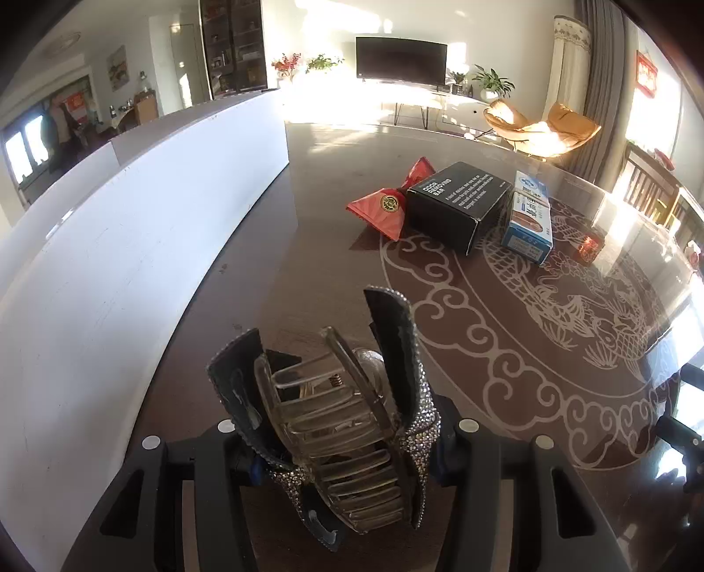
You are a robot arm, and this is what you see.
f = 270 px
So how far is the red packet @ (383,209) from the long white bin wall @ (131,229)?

0.164 m.

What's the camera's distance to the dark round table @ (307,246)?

0.195 m.

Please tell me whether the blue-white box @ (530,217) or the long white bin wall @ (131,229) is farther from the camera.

The blue-white box.

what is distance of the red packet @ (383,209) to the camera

0.189 m.

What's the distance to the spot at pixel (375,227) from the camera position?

0.186 m.

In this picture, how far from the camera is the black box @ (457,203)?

0.173 m.

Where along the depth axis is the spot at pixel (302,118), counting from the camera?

2.353 m.

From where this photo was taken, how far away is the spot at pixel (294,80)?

2.165 m.

